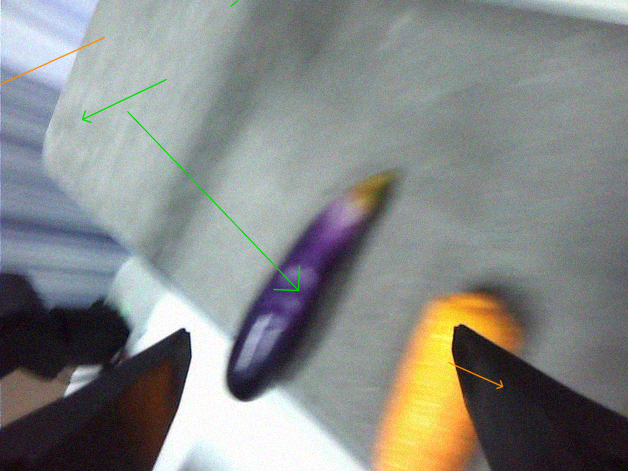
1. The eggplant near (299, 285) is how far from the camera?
about 0.31 metres
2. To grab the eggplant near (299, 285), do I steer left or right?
left
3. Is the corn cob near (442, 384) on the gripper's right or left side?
right
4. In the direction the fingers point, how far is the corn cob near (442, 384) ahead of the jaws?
about 0.09 metres
